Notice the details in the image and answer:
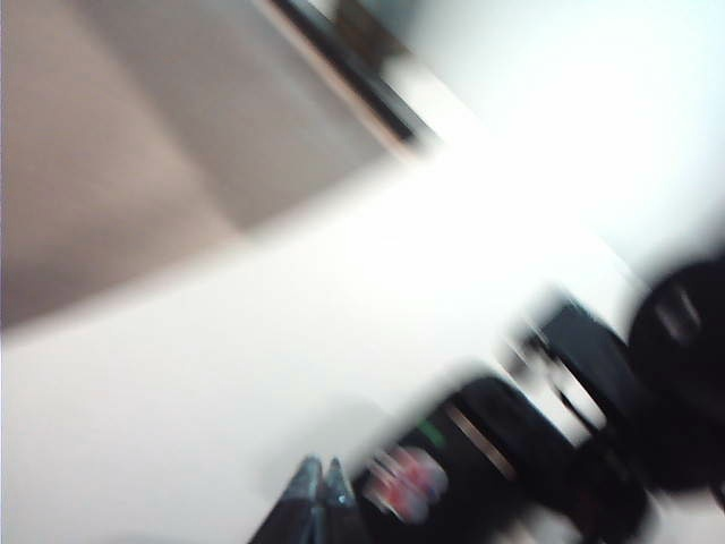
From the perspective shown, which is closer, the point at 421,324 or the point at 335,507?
the point at 335,507

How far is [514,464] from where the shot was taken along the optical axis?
352 millimetres

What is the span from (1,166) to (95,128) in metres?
0.243

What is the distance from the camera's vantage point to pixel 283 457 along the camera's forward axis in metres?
0.347

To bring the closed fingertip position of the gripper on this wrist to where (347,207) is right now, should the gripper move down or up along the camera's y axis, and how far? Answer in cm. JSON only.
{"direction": "up", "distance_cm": 10.1}

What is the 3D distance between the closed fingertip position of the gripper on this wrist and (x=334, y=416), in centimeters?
28.7

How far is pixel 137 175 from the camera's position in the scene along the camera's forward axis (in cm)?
133.4

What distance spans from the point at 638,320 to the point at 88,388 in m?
0.329

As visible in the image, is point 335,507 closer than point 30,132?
Yes

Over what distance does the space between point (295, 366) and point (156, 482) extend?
0.116 meters

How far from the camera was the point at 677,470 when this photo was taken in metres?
0.267

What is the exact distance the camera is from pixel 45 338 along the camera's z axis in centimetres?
34.2

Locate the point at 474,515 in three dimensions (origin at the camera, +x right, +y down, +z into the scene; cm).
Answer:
(6.5, 15.4, 32.9)

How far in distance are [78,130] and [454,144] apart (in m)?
1.175

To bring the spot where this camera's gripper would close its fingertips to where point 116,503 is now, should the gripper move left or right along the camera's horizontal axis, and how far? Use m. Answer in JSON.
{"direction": "left", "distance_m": 0.142}

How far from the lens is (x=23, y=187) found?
1.218 meters

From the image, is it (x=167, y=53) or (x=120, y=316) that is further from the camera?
(x=167, y=53)

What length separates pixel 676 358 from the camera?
21.9 cm

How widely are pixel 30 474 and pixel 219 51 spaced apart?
1.648m

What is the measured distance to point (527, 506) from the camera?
352 millimetres

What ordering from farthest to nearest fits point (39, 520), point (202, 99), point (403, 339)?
point (202, 99)
point (403, 339)
point (39, 520)

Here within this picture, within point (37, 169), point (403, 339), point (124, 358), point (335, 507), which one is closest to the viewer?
point (335, 507)

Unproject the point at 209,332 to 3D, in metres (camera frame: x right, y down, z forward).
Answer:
(-0.120, 0.043, 0.380)

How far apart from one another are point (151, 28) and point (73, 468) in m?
1.704

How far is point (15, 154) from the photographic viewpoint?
4.148ft

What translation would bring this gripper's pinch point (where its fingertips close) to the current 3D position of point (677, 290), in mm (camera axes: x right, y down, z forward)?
(148, -30, 140)

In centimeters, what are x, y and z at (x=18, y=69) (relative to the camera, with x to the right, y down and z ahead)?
(-97.3, -56.2, 141.5)
